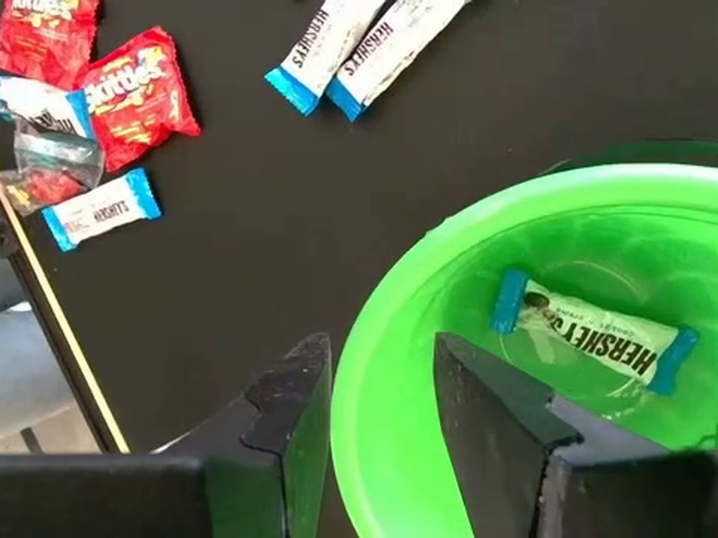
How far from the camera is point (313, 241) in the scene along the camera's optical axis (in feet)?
0.98

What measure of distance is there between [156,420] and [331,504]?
0.15 m

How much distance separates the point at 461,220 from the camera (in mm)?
138

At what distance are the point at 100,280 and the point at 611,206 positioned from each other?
35.2 cm

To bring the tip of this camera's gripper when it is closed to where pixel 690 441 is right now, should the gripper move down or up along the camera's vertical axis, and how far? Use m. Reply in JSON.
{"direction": "down", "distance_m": 0.059}

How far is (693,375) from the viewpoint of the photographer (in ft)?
0.75

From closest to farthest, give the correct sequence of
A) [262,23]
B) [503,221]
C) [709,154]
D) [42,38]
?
[503,221], [709,154], [262,23], [42,38]

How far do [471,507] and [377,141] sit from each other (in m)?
0.22

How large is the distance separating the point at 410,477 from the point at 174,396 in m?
0.24

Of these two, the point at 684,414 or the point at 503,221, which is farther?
the point at 684,414

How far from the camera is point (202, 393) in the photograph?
0.35m

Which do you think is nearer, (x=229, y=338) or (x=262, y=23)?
(x=262, y=23)

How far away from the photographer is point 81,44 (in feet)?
1.04

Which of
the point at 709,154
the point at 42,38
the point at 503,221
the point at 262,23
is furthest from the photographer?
the point at 42,38

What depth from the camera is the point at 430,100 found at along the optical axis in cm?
26.1

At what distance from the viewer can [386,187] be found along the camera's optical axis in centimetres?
27.8

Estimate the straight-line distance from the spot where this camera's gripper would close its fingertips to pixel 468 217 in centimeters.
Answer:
4.9

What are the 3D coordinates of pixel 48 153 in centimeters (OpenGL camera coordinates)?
(-21.5, 8.0, -32.7)

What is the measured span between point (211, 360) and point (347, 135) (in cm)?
18.5

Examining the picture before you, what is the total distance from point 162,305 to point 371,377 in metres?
0.24

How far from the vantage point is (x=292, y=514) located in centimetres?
6.4

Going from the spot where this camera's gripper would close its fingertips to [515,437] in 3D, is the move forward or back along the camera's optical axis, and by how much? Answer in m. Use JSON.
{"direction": "back", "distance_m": 0.042}

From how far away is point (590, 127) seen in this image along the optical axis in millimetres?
240

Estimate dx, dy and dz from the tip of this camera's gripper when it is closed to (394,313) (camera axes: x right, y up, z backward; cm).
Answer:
(0.4, 0.5, -4.0)

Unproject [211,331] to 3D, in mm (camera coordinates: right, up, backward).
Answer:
(-104, -44, -338)

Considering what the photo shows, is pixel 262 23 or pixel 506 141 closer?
pixel 506 141

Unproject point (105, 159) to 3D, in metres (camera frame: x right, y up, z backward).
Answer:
(-0.174, 0.075, -0.325)
